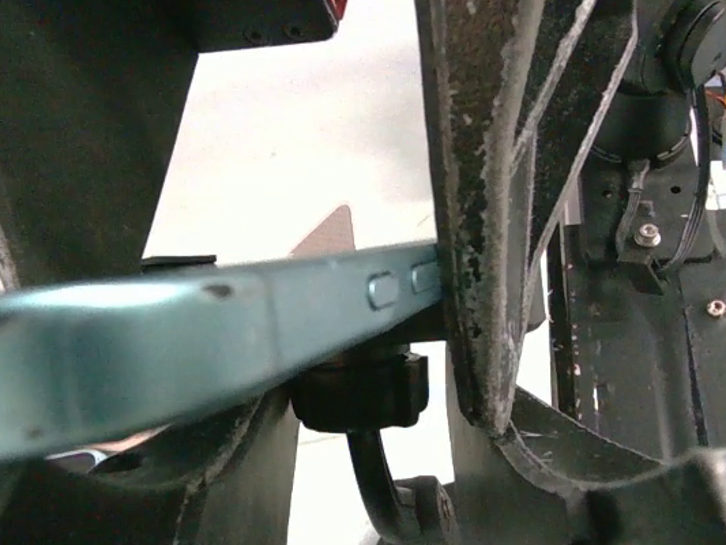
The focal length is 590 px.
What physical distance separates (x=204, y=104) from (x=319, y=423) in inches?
18.90

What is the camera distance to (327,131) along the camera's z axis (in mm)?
473

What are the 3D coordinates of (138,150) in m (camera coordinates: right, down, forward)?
(-0.046, -0.025, 0.123)

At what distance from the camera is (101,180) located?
0.373 ft

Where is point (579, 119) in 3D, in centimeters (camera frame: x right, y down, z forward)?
(3.7, -2.6, 9.9)

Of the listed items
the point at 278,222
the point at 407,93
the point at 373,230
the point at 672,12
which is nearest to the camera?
the point at 672,12

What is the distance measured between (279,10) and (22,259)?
71 mm

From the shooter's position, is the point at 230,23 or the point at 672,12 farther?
the point at 672,12

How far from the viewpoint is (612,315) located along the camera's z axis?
1.062 ft

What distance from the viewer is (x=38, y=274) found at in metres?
0.100

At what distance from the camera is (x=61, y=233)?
105 millimetres

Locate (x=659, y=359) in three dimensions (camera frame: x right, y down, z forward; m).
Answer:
(0.158, 0.046, 0.303)

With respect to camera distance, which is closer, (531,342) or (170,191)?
(531,342)

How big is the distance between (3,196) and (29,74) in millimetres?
22

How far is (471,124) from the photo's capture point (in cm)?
6.3

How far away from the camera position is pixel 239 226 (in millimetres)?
439

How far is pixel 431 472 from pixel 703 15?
259 millimetres

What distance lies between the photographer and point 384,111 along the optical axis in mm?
469

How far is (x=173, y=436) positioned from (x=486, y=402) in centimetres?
4.5

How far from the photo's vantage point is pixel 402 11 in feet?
1.765

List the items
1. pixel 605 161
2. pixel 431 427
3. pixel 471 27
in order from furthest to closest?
pixel 605 161, pixel 431 427, pixel 471 27

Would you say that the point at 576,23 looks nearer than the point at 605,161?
Yes
